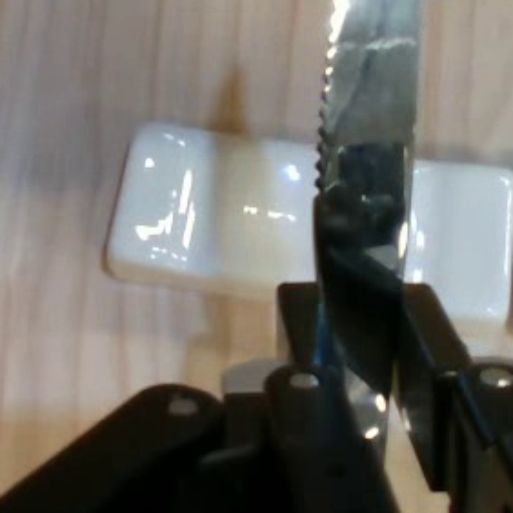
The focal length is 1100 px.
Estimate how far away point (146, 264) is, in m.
0.294
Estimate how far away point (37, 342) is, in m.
0.311
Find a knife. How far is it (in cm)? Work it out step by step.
Location: (373, 30)
Edges: (322, 92), (416, 100)
Apparent span = sqrt((416 - 322)**2 + (100 - 92)**2) = 94 px
Actual span ~ 1.4 cm
Depth = focal length * actual span / apparent span = 1100 * 1.4 / 94 = 16.4 cm
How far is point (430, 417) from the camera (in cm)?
14.9
